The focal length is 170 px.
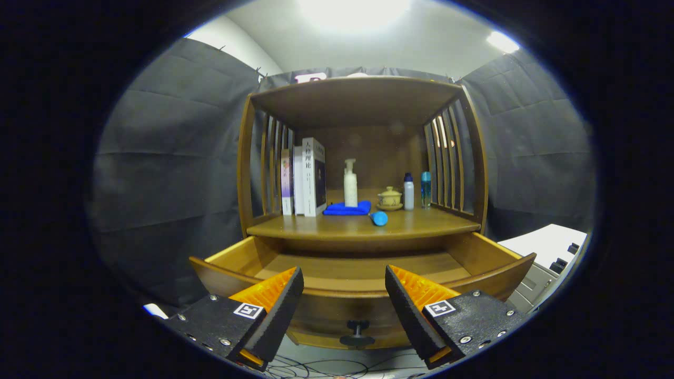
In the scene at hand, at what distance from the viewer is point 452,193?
0.42 metres

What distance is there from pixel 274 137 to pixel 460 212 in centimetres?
58.6

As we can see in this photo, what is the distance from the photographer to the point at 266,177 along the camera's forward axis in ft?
1.46

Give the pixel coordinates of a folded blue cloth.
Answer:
(347, 209)

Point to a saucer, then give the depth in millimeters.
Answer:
[390,208], 527 millimeters

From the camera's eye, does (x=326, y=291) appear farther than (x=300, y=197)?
No

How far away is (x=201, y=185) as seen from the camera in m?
0.73

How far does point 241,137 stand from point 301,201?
0.917ft

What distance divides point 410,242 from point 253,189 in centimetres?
96.0

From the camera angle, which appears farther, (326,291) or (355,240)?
(355,240)

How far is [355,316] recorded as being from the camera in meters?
0.14

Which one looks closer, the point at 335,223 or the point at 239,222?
the point at 335,223

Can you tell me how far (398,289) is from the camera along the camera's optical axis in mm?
99

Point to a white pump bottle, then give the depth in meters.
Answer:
(350,183), 0.552 meters

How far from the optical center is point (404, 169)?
630 mm

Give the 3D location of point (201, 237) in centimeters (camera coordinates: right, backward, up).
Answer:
(-76.8, -69.4, -25.6)

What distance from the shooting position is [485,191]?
0.26 metres

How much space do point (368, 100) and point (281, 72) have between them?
154.1 centimetres

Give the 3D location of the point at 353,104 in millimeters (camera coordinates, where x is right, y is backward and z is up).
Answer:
(34, -435, 307)

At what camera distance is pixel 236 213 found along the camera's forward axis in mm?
922

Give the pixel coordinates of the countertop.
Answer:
(363, 225)
